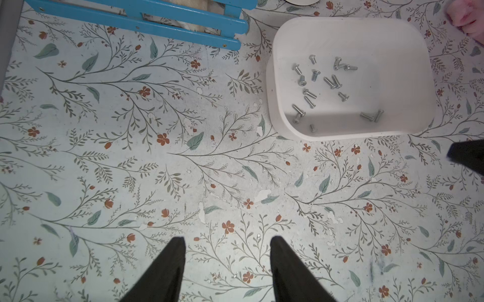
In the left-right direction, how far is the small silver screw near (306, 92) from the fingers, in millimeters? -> 129 millimeters to the right
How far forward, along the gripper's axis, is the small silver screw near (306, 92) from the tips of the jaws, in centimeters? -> 23.9 centimeters
